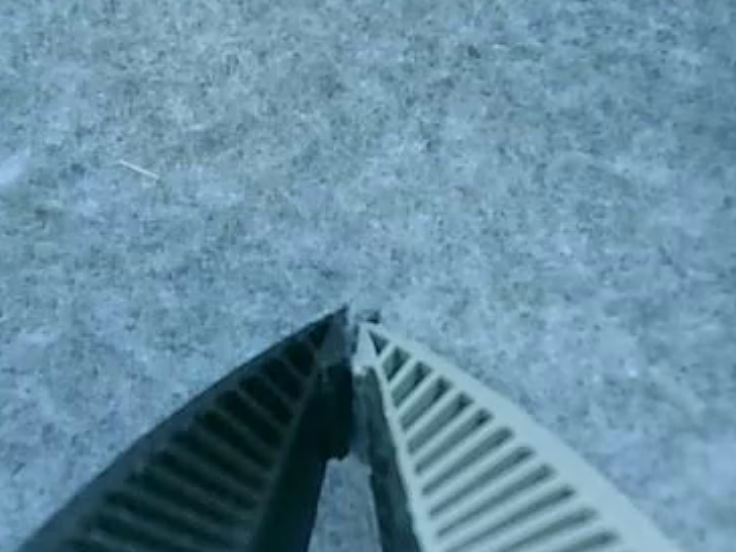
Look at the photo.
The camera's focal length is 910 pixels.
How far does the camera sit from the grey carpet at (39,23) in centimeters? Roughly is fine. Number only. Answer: 14
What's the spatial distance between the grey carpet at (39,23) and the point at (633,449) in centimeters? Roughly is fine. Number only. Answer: 11
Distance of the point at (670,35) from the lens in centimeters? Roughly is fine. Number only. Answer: 13
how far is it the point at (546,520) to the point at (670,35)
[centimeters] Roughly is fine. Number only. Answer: 7
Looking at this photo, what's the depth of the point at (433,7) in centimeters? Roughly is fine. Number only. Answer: 13
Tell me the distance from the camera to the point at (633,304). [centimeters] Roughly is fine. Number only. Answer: 13
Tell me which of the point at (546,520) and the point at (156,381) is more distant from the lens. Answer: point at (156,381)
